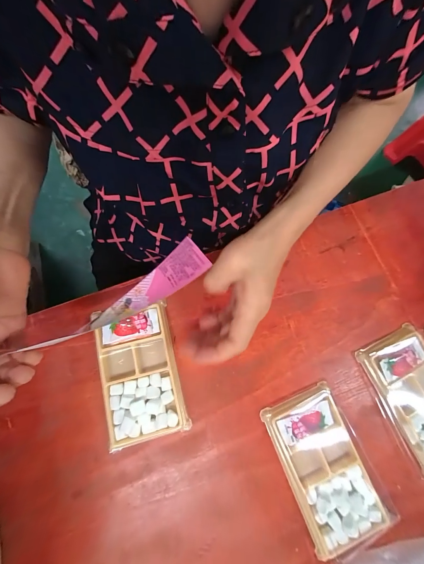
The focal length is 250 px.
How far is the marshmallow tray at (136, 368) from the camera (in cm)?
26.4
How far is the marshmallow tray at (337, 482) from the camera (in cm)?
24.9
